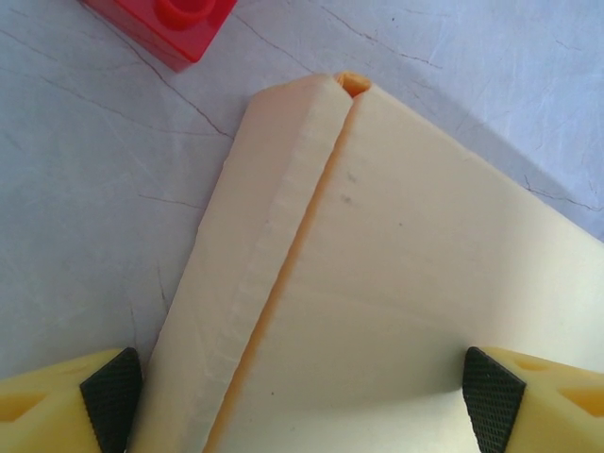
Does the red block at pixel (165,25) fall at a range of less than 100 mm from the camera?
Yes.

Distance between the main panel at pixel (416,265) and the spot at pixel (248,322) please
40 mm.

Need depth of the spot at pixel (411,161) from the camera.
77 mm.

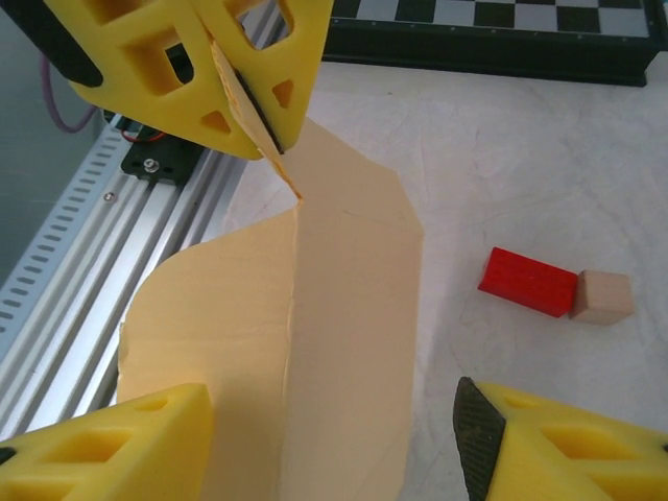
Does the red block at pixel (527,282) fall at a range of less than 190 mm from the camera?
No.

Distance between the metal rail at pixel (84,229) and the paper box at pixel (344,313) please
346 mm.

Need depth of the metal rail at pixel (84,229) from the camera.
379 mm.

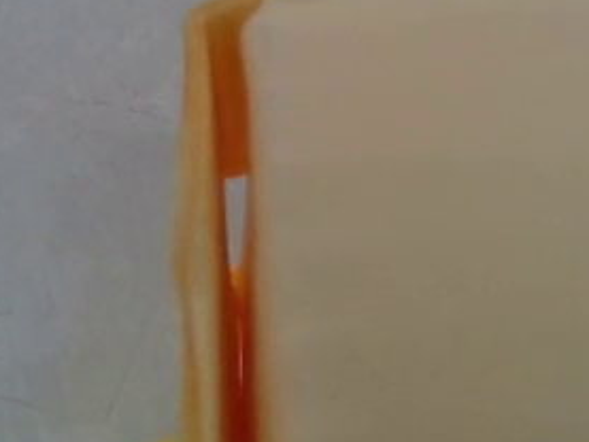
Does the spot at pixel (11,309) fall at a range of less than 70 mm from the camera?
No.

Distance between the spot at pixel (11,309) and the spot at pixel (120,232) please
20 mm.

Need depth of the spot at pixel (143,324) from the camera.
126 mm.

